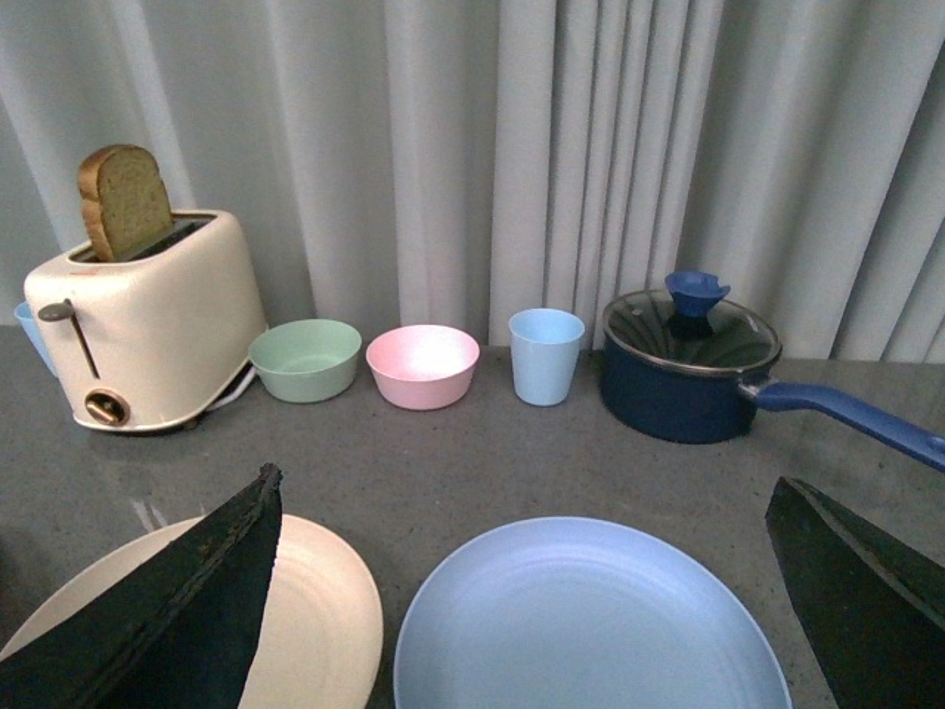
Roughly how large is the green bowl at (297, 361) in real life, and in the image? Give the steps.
Physical size ~ 11.1 cm
Edge pixels: (251, 361), (356, 361)
Size in pixels = 356 - 251 = 105 px
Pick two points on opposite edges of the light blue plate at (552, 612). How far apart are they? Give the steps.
Physical size ~ 21.1 cm
Edge pixels: (408, 612), (746, 612)
Size in pixels = 746 - 408 = 338 px
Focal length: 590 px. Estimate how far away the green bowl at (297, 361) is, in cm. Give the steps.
Depth = focal length * physical size / size in pixels = 590 * 11.1 / 105 = 62.4 cm
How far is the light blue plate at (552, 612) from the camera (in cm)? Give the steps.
Depth = focal length * physical size / size in pixels = 590 * 21.1 / 338 = 36.8 cm
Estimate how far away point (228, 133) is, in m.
0.644
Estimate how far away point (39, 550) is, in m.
0.448
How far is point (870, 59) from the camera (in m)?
0.554
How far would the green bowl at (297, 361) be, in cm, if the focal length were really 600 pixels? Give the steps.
Depth = focal length * physical size / size in pixels = 600 * 11.1 / 105 = 63.4 cm
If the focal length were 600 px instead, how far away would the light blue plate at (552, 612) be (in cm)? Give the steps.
Depth = focal length * physical size / size in pixels = 600 * 21.1 / 338 = 37.5 cm
